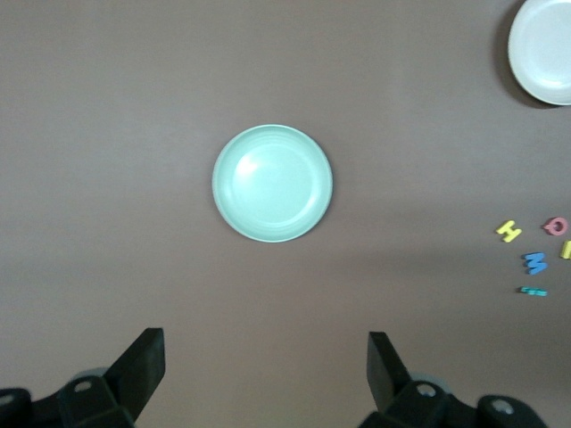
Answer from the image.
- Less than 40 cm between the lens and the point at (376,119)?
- no
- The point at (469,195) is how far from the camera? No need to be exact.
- roughly 62 cm
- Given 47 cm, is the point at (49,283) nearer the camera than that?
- no
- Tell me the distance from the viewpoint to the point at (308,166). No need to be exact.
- roughly 60 cm
